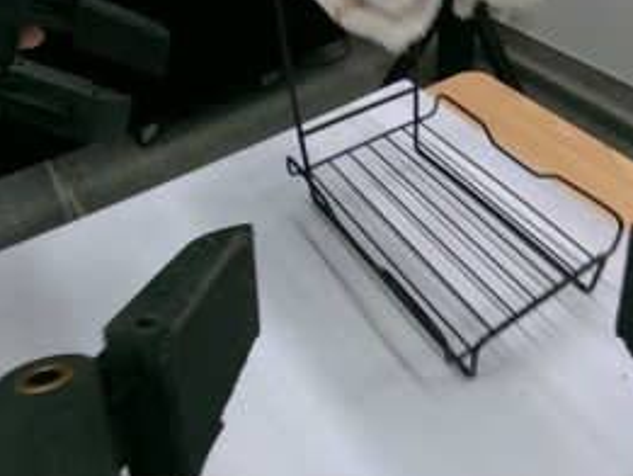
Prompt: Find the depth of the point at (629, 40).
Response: Close to 129.4 cm.

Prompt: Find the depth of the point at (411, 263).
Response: Close to 37.6 cm.

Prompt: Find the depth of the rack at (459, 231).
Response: Close to 38.9 cm.

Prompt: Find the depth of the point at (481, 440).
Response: Close to 28.6 cm.

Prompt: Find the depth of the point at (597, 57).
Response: Close to 140.4 cm.

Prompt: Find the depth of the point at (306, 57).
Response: Close to 178.3 cm.

